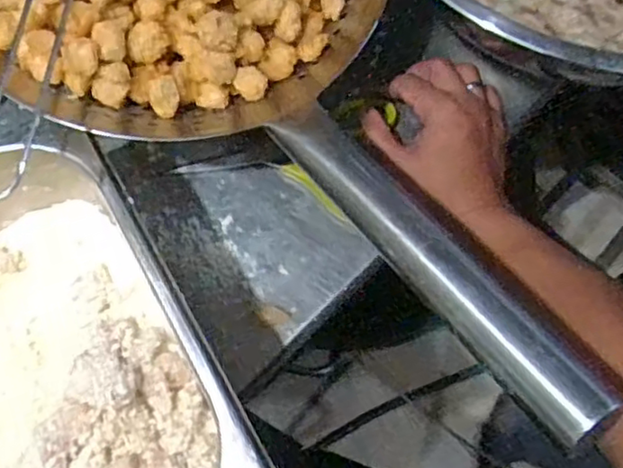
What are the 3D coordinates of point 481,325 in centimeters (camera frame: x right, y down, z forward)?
(7.2, 3.8, 28.4)

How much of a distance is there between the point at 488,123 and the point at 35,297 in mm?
335

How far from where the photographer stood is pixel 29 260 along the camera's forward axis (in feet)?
1.469

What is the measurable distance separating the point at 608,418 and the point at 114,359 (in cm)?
25.0

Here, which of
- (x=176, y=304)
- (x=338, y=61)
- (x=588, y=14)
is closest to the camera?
(x=176, y=304)

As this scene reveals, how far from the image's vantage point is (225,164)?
0.487 metres

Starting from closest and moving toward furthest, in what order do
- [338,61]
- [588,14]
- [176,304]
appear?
1. [176,304]
2. [338,61]
3. [588,14]

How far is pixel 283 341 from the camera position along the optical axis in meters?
0.446

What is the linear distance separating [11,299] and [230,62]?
0.219 metres

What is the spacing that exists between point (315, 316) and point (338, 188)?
13.1cm

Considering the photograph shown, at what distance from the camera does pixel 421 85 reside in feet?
1.501

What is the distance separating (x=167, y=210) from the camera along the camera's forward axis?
47.6 centimetres

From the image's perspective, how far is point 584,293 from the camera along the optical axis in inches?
14.53

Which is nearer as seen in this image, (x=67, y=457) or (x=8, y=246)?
(x=67, y=457)

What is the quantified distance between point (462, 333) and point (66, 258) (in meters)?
0.281

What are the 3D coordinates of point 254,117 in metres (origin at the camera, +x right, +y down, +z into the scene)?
(-0.038, -0.076, 0.418)

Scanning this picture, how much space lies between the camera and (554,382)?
0.860ft

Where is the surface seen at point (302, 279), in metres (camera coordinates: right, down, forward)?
(-0.007, 0.030, 0.460)

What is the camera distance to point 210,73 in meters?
0.398

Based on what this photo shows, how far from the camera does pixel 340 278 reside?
0.460 meters

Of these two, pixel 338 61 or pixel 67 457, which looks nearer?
pixel 67 457

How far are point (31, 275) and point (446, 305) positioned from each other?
294mm
